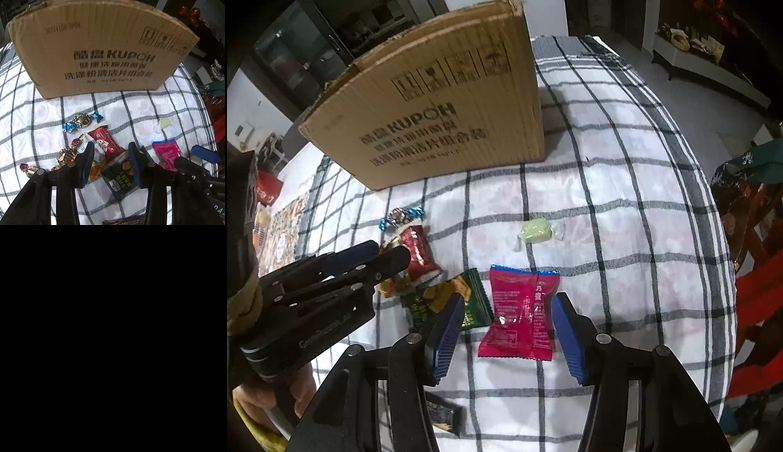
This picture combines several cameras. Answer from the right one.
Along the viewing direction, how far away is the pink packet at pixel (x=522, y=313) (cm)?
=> 14.7cm.
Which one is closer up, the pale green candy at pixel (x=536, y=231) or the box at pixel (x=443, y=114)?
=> The box.
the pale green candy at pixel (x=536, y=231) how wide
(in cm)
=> 2.9cm.
